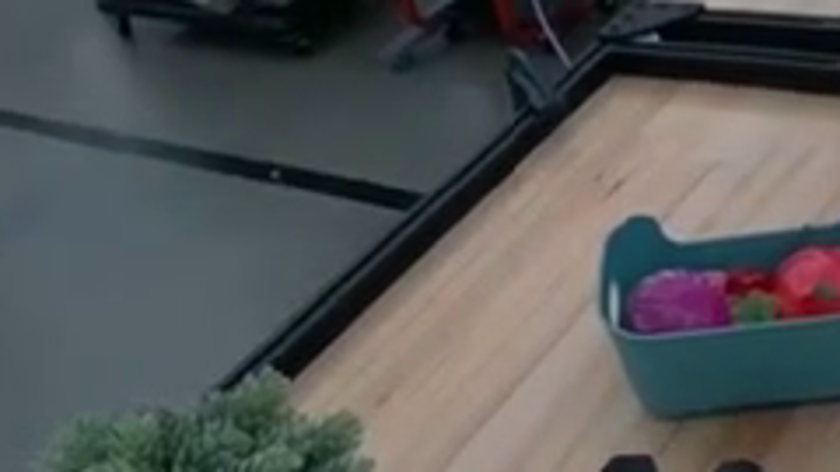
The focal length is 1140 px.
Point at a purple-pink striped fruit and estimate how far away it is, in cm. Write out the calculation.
Location: (677, 305)
Opposite edges: (628, 302), (729, 302)
Span in the image = 729 - 628 = 101 px
Real span ≈ 4.9 cm
Distance = focal length · real span / span in the image = 1140 · 4.9 / 101 = 55.3 cm
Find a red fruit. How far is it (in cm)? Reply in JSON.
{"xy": [834, 281], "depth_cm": 53.0}
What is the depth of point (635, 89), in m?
0.815
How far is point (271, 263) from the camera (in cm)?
233.8
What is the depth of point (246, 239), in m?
2.435
